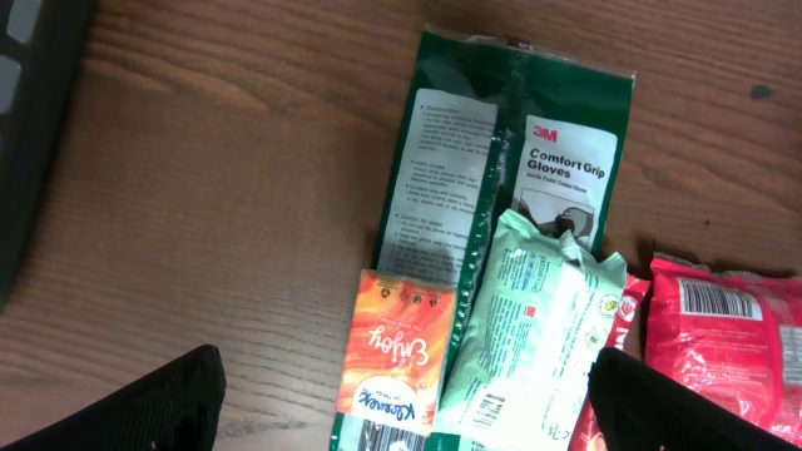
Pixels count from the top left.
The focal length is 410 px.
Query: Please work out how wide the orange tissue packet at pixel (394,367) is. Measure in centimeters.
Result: Approx. 5.0 cm.
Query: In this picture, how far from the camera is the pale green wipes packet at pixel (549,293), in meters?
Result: Approx. 0.215 m.
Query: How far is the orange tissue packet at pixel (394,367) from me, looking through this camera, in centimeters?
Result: Approx. 20.3 cm.
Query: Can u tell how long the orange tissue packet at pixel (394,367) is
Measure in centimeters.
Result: Approx. 7.4 cm.
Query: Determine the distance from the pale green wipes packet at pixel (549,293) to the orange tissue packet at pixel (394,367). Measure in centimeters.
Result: Approx. 9.0 cm.
